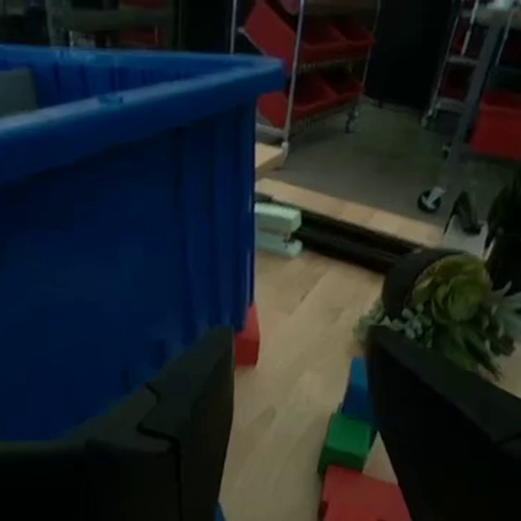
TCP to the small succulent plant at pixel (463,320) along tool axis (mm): 264
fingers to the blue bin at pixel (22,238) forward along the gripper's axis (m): 0.06
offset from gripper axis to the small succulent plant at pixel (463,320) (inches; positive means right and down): [+6, +5]
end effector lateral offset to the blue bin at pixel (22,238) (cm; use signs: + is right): -9
